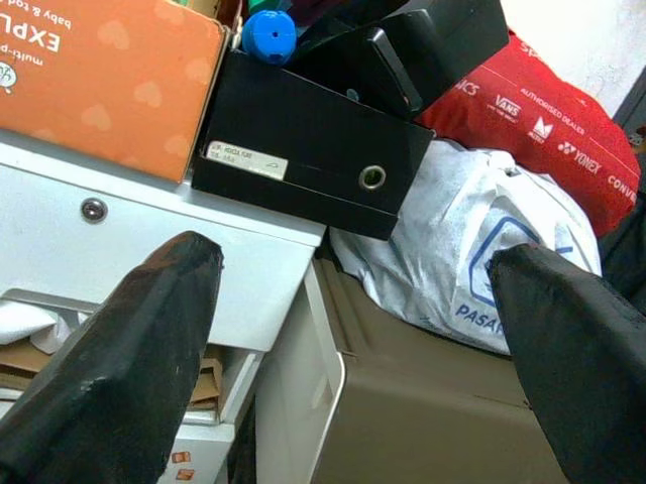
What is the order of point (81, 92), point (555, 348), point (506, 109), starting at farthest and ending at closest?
point (506, 109)
point (81, 92)
point (555, 348)

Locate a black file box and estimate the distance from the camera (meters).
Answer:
[312, 150], 0.377 meters

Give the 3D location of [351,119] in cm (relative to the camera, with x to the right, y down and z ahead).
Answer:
(2.5, -10.4, 37.0)

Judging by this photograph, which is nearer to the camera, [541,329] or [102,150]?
[541,329]

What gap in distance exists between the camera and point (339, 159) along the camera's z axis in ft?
1.27

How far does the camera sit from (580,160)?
20.75 inches

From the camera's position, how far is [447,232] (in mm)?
439

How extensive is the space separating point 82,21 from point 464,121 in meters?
0.41

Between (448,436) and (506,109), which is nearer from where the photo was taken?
(448,436)

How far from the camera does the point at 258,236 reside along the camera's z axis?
420 mm

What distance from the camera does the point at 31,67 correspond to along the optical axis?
0.997ft

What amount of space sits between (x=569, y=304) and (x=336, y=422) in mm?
264

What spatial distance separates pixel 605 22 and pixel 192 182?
0.84 metres

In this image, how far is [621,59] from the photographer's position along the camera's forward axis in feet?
2.69

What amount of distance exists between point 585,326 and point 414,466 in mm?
308

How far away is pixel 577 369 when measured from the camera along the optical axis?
0.230ft

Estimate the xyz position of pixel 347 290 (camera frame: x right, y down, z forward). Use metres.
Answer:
(0.027, 0.063, 0.466)

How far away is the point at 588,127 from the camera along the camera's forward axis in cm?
53.5
